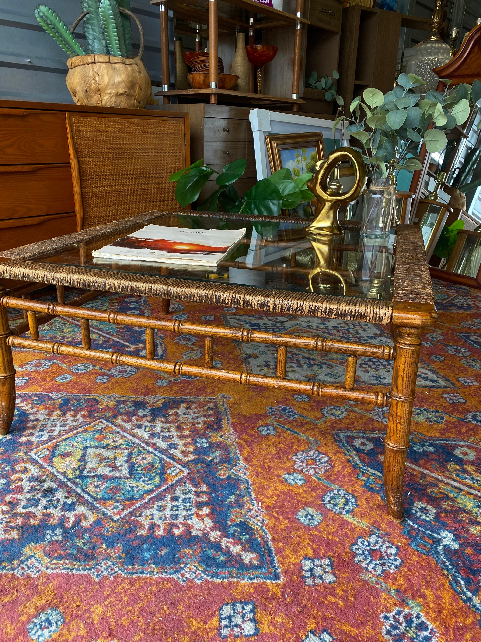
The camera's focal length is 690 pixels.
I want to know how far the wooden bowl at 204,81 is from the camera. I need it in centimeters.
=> Along the camera's viewing axis, the wooden bowl at 204,81 is 301.4 centimeters out.
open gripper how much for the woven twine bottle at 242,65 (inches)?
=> A gripper closing on the woven twine bottle at 242,65 needs an opening of about 3.3 inches.
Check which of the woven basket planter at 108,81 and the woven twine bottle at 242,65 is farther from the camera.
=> Seen from the camera, of the woven basket planter at 108,81 and the woven twine bottle at 242,65 the further one is the woven twine bottle.
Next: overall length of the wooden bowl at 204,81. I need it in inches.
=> At its longest, the wooden bowl at 204,81 measures roughly 8.6 inches.
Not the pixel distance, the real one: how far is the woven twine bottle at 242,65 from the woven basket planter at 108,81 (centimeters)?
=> The woven twine bottle at 242,65 and the woven basket planter at 108,81 are 78.2 centimeters apart.
